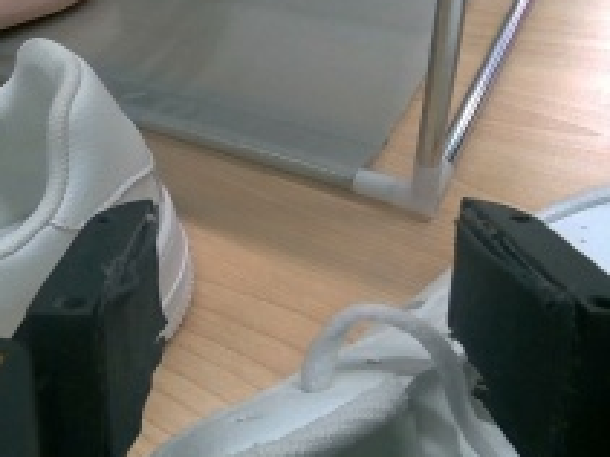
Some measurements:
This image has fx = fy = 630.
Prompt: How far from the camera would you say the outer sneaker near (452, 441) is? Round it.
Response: Approximately 12 centimetres

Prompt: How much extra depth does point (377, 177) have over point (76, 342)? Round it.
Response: Approximately 20 centimetres

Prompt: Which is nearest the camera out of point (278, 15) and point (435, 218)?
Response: Point (435, 218)

